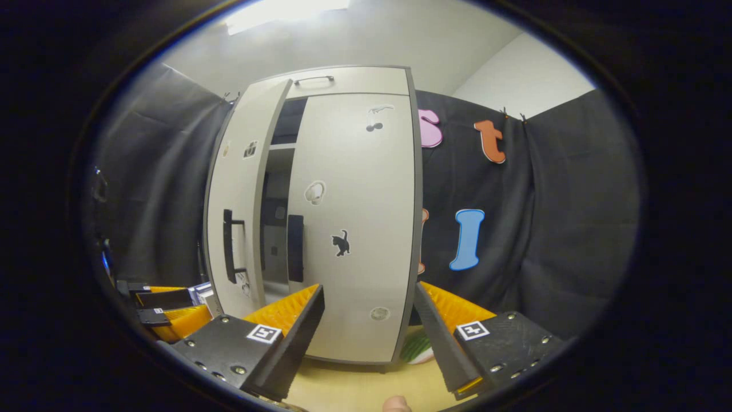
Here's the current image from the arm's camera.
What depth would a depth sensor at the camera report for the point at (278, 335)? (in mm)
63 millimetres or so.
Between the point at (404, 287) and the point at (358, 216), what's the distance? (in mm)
182 millimetres
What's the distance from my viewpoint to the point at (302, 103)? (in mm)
Approximately 392 millimetres.
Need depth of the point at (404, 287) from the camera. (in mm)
About 325 millimetres from the camera.
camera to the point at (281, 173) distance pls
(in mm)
642 millimetres or so.
